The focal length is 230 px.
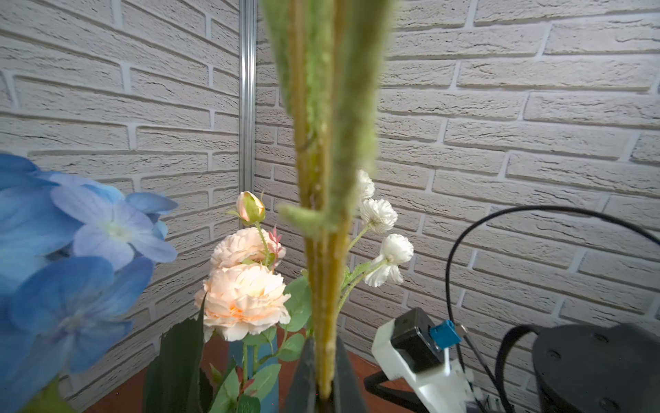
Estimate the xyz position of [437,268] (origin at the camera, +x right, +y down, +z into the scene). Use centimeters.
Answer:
(26.4, 11.6, 53.8)

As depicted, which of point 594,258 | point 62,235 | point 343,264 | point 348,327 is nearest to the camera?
point 343,264

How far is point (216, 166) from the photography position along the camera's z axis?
625 millimetres

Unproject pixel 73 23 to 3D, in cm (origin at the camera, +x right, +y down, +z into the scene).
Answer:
(-37.0, -26.6, 34.3)

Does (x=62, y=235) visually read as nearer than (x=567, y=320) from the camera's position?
Yes

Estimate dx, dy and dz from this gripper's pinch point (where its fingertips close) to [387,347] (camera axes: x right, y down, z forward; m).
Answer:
(0.050, 0.044, 0.084)

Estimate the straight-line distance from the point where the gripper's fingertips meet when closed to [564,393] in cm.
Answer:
14.4

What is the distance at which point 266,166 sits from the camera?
686 mm

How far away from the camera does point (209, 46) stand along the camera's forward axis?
53.2cm

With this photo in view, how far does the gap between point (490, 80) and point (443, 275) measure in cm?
37.7

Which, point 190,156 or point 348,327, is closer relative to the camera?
point 190,156

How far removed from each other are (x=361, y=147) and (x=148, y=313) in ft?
2.248

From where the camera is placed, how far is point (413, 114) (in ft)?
1.596

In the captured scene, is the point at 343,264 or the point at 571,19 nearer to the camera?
the point at 343,264

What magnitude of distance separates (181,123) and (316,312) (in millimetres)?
595

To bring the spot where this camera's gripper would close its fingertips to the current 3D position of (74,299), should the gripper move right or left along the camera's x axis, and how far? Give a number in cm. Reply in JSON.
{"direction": "left", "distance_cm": 8.4}

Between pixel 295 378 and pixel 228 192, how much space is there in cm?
67.8

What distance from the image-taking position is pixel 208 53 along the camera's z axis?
1.756 feet

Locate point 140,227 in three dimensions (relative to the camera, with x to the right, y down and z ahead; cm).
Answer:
(-9.0, 0.5, 11.3)

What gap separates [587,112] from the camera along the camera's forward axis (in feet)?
1.241

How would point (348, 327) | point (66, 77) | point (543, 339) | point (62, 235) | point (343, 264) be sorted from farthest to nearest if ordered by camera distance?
point (348, 327) → point (66, 77) → point (543, 339) → point (62, 235) → point (343, 264)

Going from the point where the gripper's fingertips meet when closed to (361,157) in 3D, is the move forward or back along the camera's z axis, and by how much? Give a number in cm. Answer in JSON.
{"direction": "back", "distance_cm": 4.3}

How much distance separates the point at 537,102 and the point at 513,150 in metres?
0.078

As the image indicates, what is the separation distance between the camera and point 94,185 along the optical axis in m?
0.119

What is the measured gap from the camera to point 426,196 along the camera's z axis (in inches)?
20.18

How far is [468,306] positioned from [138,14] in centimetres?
84.8

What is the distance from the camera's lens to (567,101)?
38.5cm
